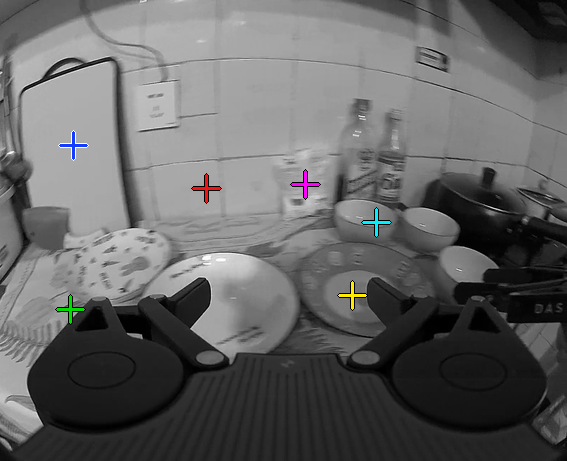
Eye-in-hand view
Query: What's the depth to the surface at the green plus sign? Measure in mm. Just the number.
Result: 305
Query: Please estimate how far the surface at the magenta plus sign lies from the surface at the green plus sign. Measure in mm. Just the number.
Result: 501
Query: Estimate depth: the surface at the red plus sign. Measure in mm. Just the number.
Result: 545
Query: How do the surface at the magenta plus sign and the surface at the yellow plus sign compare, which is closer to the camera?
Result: surface at the yellow plus sign
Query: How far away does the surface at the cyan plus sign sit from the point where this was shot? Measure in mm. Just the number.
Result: 517
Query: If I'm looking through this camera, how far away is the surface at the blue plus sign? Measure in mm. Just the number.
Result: 387
